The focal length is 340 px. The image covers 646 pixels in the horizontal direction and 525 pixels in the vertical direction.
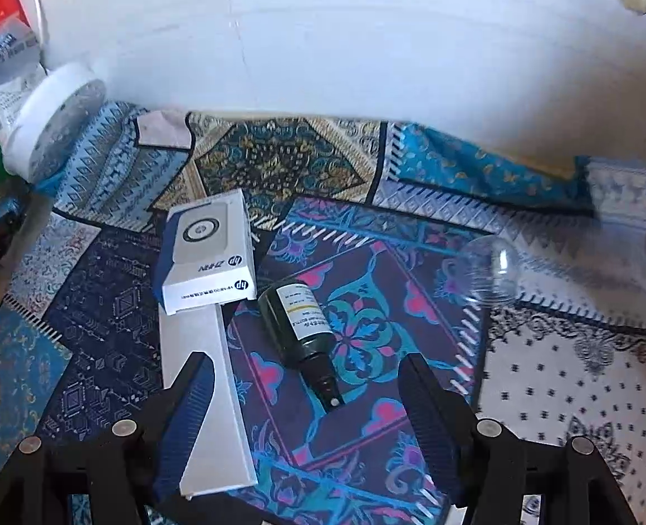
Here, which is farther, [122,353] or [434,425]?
[122,353]

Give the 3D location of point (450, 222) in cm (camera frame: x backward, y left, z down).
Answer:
(-29.7, -11.6, -3.7)

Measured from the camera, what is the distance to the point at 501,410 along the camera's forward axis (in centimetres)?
19.4

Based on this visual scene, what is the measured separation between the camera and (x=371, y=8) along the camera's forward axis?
0.252m

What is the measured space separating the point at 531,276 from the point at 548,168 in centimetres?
13.2

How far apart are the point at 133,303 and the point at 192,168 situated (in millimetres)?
183

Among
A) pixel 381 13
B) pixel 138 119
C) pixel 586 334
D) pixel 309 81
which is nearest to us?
pixel 586 334

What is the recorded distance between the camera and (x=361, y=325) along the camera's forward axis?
0.809 ft

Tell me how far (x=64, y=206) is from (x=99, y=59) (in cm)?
23.8

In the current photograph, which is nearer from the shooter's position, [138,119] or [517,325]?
[517,325]

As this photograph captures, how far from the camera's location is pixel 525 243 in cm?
27.5

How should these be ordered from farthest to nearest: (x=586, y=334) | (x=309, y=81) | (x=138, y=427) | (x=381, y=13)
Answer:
(x=309, y=81), (x=381, y=13), (x=586, y=334), (x=138, y=427)

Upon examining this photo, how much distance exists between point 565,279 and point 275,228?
26.9 cm

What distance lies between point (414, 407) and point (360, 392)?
4.89 inches

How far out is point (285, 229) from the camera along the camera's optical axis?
311 mm

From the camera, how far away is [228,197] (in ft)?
0.951

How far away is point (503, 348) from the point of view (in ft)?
0.728

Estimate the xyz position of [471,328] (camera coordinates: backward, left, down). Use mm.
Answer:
(-234, -111, 48)

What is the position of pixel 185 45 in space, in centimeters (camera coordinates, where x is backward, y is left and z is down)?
(-33.7, 16.4, -27.0)

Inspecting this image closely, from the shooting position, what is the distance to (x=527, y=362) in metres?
0.212

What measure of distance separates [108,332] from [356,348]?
0.218m

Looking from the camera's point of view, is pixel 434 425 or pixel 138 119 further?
pixel 138 119

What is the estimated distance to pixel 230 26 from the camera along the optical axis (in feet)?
1.002
